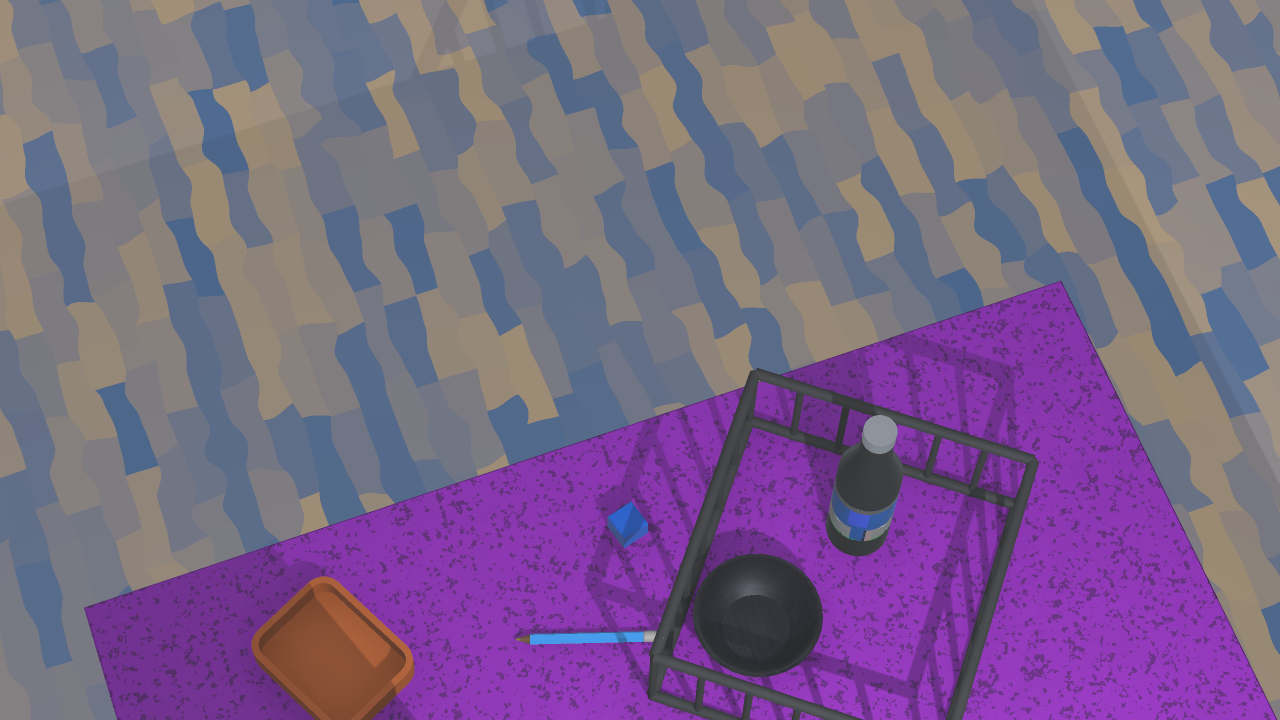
Operator: What is the Euclidean distance between the tray seen at (333, 654) and the bottle seen at (866, 490)?
Robot: 0.52 m.
Operator: What is the Euclidean distance between the pencil seen at (589, 637) and the block seen at (627, 524)?
Robot: 0.11 m.
Operator: What is the Euclidean distance between the surface at (149, 153) and the surface at (215, 29)?
Robot: 0.21 m.
Operator: What is the Euclidean distance between the surface at (999, 583) and the surface at (354, 598)?
Robot: 0.60 m.
Operator: What is the Euclidean distance between the surface at (775, 635) and the surface at (767, 564)?
Robot: 0.07 m.
